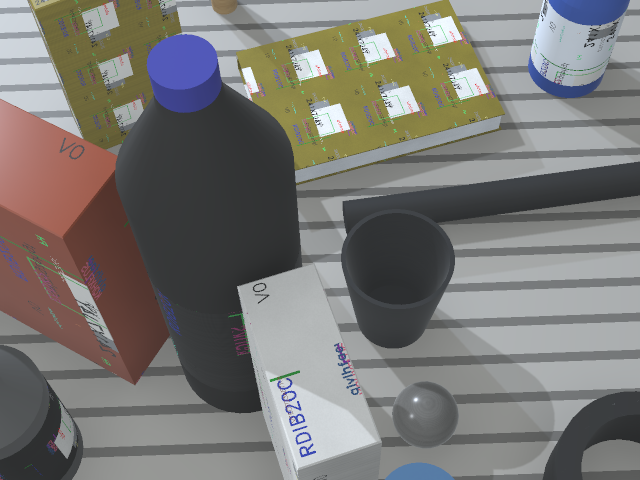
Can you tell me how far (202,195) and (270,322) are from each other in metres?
0.08

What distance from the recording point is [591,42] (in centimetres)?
74.0

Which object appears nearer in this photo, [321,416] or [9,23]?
[321,416]

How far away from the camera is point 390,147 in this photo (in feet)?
2.49

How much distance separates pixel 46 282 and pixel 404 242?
0.765ft

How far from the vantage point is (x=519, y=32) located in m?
0.83

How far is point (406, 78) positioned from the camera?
2.572ft

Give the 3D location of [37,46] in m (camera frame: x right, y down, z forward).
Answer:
(-0.235, -0.161, 0.835)

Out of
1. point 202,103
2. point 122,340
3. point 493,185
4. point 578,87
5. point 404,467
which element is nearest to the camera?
point 404,467

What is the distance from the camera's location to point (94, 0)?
25.72 inches

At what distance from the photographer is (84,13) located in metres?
0.66

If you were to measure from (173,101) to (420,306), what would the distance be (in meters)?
0.25

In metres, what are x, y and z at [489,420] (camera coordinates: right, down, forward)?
(0.113, 0.120, 0.667)

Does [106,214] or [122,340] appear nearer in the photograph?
[106,214]

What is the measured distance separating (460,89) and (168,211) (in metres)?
0.38

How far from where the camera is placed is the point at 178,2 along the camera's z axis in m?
0.86

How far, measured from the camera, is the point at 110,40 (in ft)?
2.26

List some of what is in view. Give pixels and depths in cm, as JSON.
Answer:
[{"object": "cup", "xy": [396, 274], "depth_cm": 70.3}, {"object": "ball", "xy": [425, 414], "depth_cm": 62.7}]
